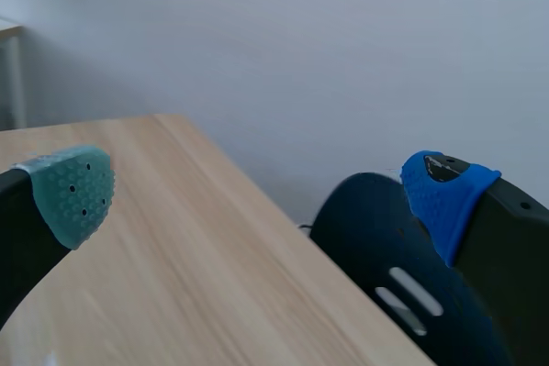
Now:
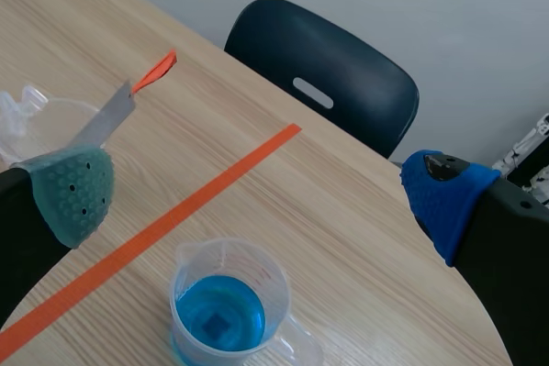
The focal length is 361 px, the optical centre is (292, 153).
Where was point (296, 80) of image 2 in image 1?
[394, 270]
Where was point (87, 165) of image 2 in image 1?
on the gripper
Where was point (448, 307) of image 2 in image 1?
out of view
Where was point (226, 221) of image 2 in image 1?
out of view
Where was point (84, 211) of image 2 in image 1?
on the gripper
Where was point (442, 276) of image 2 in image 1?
out of view
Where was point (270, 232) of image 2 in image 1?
out of view
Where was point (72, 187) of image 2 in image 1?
on the gripper
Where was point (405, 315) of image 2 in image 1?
out of view
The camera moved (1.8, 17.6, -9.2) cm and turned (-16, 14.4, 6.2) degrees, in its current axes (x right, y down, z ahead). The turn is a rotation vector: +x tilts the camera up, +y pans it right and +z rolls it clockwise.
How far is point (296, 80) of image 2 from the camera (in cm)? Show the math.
Same point in image 1: (394, 270)
Lens distortion: small
With the camera's turn undone = (394, 270) rotated by (16, -14.4, -6.2) degrees = (304, 157)
Disparity in y = 157 - 80 = 77 px
Pixels from centre = 157 - 153 = 4 px
Depth = (focal length * move down - pixels from centre * move ahead) / disparity = (361 * 17.6 - 4 * (-9.2)) / 77 = (6353.6 - (-36.8)) / 77 = 6390.4 / 77 = 83.0 cm
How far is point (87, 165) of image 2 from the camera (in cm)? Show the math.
Same point in image 1: it moves with the camera, so can't triangulate
Estimated depth ≈ 9.8 cm
